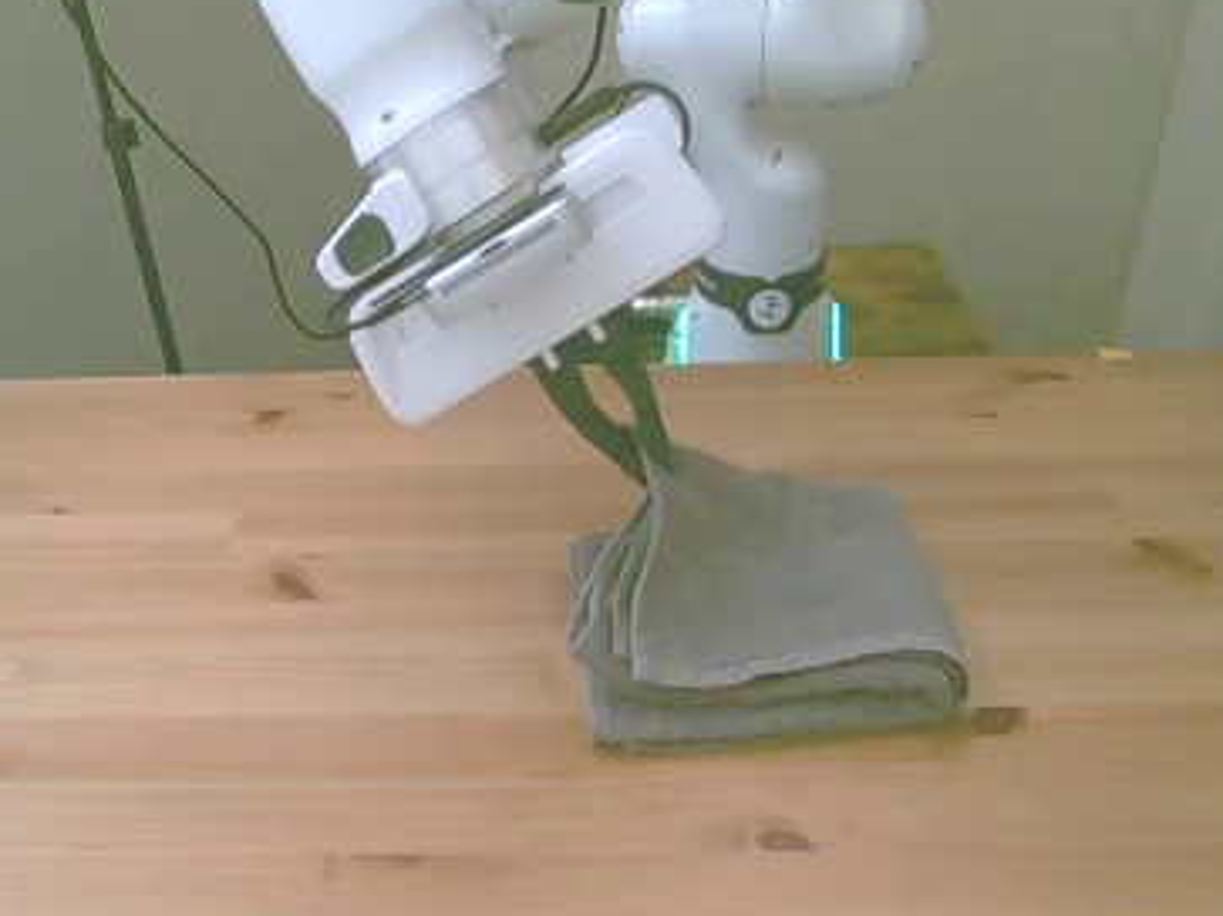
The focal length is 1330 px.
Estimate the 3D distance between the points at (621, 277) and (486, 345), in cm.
7.7
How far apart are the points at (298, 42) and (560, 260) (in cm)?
16.3
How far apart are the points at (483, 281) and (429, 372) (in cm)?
5.5
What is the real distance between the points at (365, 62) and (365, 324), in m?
0.13
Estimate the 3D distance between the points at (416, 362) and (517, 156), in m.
0.12
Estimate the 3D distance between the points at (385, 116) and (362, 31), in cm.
3.9
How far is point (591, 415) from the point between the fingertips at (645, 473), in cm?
4.8
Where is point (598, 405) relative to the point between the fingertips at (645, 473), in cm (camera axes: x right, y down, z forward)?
-2.6, -3.6, -2.3
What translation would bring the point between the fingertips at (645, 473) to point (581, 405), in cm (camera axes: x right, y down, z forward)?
-3.5, -3.6, -2.3
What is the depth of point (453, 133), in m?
0.63
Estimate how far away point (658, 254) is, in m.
0.67
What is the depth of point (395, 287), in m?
0.67
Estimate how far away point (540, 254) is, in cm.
66.9
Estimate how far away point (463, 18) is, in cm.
64.3
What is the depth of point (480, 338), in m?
0.68
